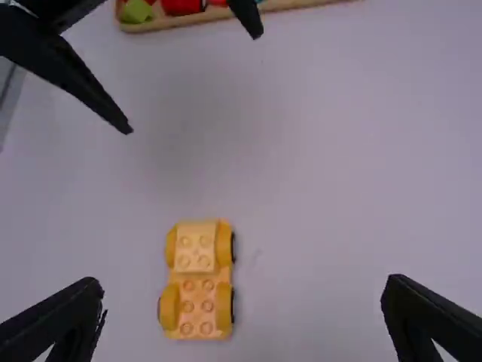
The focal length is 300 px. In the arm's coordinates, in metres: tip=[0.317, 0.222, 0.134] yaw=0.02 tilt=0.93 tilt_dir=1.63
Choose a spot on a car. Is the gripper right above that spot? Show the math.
Car: at (197, 280)
Where the gripper would land: (256, 319)
Gap right in the image ≈ -0.046 m
Gap up in the image ≈ 0.028 m
Image right, in the arm's axes = (cos(yaw), sin(yaw)) = (cos(0.02), sin(0.02)) = (1.000, 0.020)
Image up, in the arm's axes = (-sin(yaw), cos(yaw)) = (-0.020, 1.000)
Move = gap right × image right + gap up × image up = -0.046 × (1.000, 0.020) + 0.028 × (-0.020, 1.000) = (-0.047, 0.027) m
New position = tip + move = (0.317, 0.222) + (-0.047, 0.027) = (0.270, 0.249) m
Length of the move = √((-0.047)² + 0.027²) = 0.054 m
Lined up (within 0.02 m)? 0.054 ≥ 0.02, so no
